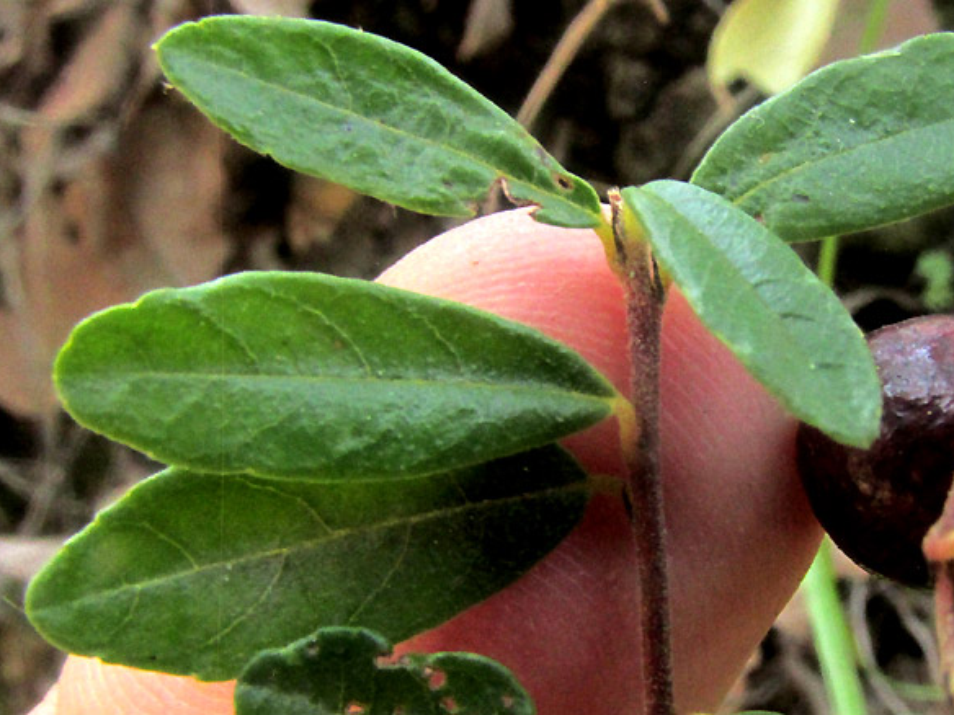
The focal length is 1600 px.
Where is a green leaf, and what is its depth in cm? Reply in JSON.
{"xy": [320, 381], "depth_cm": 7.2}
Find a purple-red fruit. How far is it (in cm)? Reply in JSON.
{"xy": [915, 446], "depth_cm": 8.1}
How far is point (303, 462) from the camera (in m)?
0.071
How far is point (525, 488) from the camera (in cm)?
8.0
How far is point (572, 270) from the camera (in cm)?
10.2
